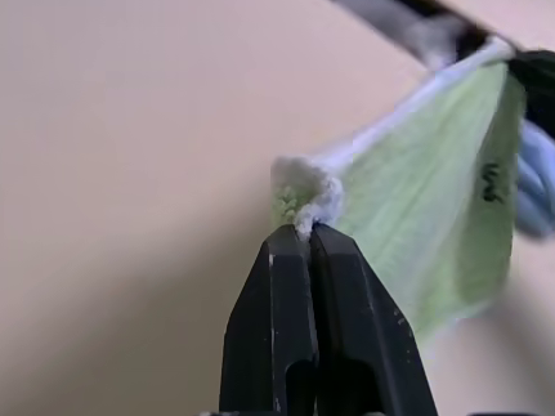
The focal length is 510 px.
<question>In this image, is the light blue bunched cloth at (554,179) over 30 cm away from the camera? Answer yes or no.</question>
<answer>Yes</answer>
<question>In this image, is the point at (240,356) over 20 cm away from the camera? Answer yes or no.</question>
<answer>No</answer>
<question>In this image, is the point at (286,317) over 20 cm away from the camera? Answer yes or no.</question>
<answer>No</answer>
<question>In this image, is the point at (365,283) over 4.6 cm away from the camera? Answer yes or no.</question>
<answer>Yes</answer>
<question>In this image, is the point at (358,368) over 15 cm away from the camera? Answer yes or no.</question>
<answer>No</answer>
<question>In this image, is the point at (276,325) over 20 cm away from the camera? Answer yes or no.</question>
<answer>No</answer>
